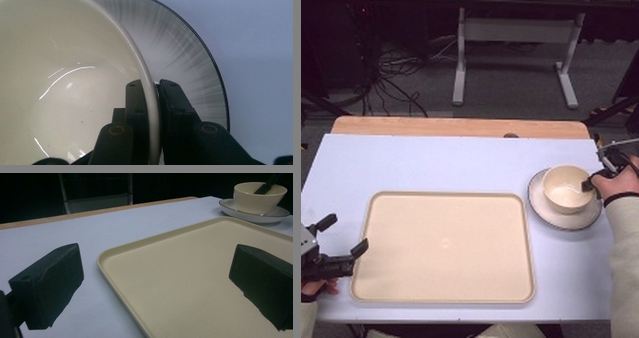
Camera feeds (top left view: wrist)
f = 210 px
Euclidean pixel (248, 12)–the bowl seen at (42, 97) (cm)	17.5
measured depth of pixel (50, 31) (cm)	13.5
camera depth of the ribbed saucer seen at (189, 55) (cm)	13.3
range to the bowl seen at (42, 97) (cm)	17.2
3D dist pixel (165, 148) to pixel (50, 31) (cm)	10.9
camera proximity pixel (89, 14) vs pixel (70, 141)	pixel (89, 14)
